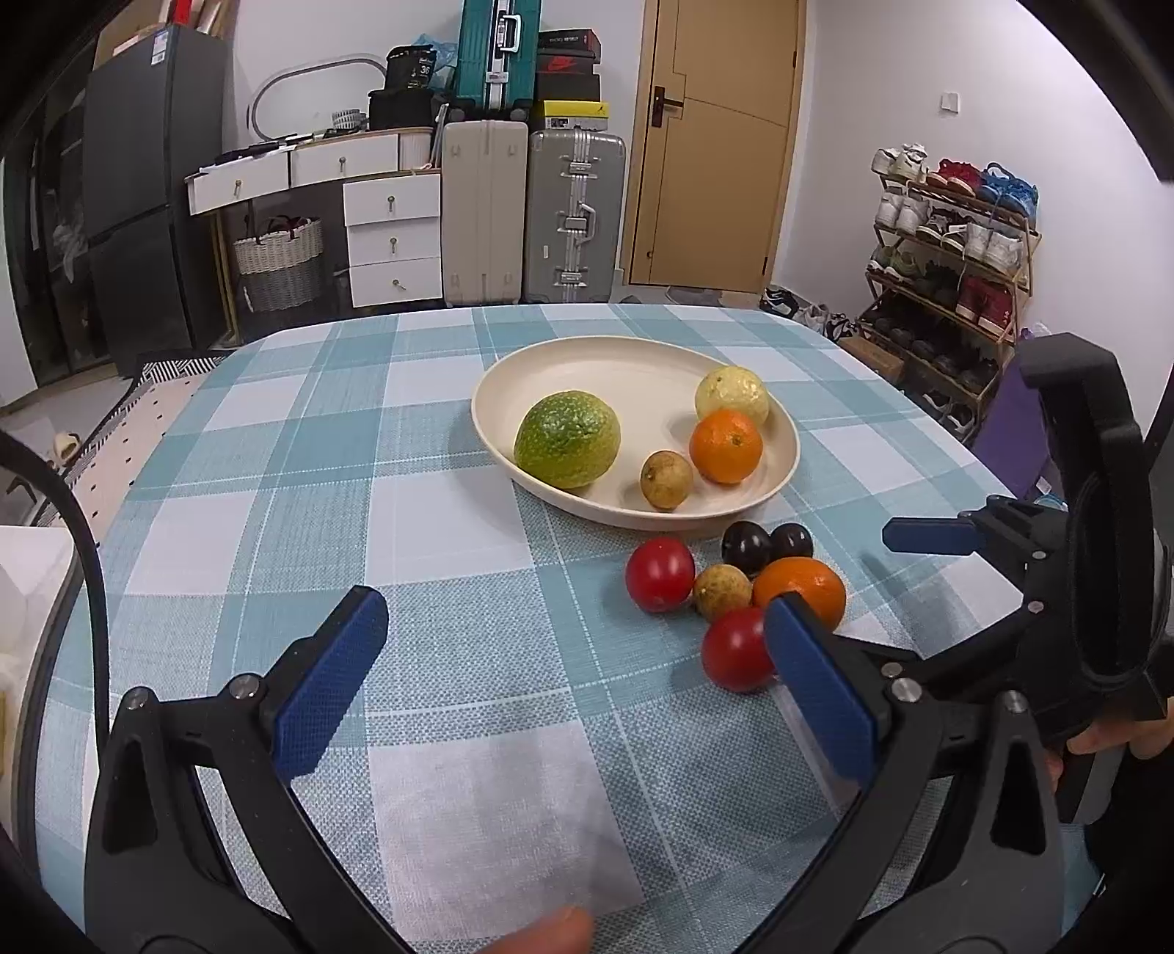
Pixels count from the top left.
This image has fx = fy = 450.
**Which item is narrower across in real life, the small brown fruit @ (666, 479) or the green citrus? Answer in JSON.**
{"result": "small brown fruit"}

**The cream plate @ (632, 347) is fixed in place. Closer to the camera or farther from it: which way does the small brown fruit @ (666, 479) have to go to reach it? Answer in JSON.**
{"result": "farther"}

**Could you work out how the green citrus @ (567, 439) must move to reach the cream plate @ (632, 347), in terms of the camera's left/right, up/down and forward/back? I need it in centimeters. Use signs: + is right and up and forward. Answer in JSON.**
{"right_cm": 5.1, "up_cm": 8.4, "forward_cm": 14.9}

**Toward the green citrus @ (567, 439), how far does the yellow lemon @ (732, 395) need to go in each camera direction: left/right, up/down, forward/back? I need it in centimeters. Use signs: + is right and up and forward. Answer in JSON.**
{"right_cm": -10.3, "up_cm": -3.1, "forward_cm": -5.3}

